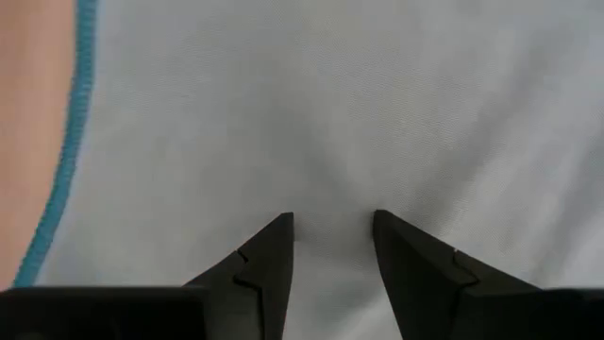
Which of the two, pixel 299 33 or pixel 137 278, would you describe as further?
pixel 137 278

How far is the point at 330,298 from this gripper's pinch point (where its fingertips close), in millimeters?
33

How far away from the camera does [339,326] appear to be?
0.12 meters

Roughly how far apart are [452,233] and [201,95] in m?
0.10

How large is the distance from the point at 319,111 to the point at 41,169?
0.10m

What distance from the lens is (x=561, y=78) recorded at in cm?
9.8

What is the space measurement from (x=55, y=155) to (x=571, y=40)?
177mm

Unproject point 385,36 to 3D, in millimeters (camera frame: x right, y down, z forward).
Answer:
(26, -43, 96)

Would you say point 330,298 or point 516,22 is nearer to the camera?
point 516,22

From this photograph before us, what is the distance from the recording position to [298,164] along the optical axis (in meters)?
0.11

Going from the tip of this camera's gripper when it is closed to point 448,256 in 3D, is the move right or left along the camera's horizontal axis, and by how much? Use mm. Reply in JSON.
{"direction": "right", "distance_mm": 23}

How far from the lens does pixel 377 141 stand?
104mm

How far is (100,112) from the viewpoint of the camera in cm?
10.4

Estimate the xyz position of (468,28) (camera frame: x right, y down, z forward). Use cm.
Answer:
(5.2, -4.5, 9.5)

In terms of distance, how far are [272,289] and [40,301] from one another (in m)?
0.04

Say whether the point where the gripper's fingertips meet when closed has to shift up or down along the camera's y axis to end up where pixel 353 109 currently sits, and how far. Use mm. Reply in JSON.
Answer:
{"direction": "up", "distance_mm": 39}

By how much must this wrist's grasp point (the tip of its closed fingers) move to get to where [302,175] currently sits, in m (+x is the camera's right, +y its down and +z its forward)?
(-0.011, -0.017, -0.002)

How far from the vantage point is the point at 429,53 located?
0.10 metres

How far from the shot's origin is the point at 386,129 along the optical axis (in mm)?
103

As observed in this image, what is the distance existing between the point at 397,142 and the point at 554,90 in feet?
0.17

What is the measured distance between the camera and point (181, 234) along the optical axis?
0.374ft

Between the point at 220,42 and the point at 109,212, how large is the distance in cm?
7.4

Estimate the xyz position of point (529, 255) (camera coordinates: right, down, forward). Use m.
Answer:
(0.084, 0.031, 0.113)

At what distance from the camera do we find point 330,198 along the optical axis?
109mm

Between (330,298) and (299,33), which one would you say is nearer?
(299,33)
